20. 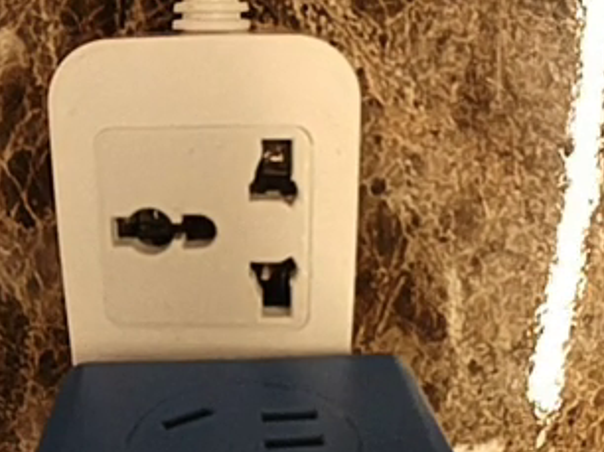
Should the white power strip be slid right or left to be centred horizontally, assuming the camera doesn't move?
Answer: right
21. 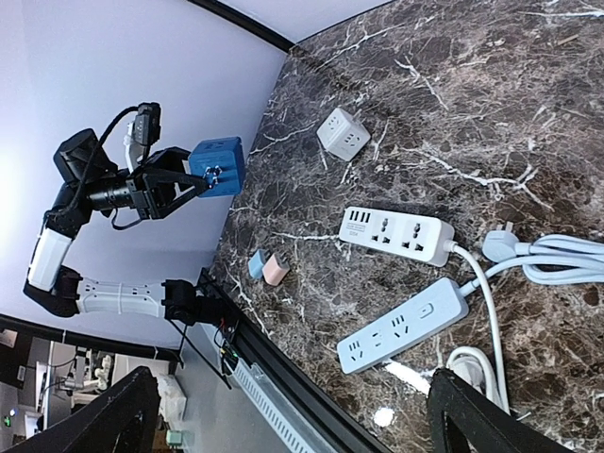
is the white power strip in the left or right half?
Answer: right
